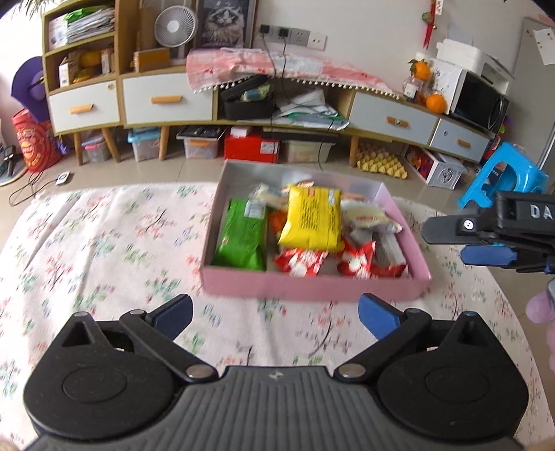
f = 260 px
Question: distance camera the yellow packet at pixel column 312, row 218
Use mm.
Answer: Around 250 mm

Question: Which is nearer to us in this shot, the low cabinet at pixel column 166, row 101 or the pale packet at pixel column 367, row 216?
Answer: The pale packet

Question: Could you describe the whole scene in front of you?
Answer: I see an open box of colourful packets on a white cloth with a small pink, red and teal pattern. Behind it is a long desk with drawers, with shelves on the left and various boxes and bins stored underneath. Black gripper fingers show at the bottom of the view, and part of another robot arm reaches in from the right.

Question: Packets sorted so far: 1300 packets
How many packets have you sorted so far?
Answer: 1300 packets

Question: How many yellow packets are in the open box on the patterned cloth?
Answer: There is one yellow packet in the box.

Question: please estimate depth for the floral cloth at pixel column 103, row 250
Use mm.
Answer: Around 266 mm

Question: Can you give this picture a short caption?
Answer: Box of colourful packets on a patterned cloth

